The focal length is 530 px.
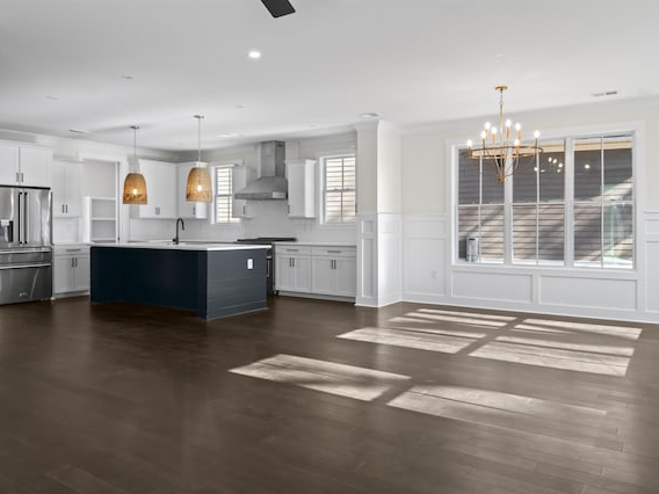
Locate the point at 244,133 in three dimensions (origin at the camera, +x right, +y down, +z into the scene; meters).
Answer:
(-1.39, -1.85, 8.64)

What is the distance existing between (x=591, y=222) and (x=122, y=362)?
579cm

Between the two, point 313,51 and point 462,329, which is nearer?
point 313,51

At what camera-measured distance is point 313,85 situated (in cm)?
569

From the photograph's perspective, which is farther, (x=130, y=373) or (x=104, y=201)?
(x=104, y=201)

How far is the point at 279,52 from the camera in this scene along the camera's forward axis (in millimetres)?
4578

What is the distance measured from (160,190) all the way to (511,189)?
21.0 feet

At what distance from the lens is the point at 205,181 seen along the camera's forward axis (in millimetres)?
6945

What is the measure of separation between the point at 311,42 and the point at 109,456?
334 cm

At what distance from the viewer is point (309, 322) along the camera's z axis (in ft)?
20.8

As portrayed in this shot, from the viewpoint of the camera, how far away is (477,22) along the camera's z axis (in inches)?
155

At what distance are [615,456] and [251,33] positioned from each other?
12.1 feet

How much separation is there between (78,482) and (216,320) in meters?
4.19

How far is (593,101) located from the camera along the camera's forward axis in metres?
6.43

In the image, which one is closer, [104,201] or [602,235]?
[602,235]

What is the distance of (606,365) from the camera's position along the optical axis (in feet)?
14.6

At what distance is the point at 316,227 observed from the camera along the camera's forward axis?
359 inches

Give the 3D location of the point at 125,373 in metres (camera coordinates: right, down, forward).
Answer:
(-1.59, 0.99, 4.10)

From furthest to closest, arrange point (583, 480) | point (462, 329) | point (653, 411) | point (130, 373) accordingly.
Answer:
point (462, 329) → point (130, 373) → point (653, 411) → point (583, 480)

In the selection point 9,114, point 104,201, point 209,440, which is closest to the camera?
point 209,440

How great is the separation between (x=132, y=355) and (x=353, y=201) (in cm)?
489

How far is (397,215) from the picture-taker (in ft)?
26.6

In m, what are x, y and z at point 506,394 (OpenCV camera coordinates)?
(1.21, 1.01, 3.66)
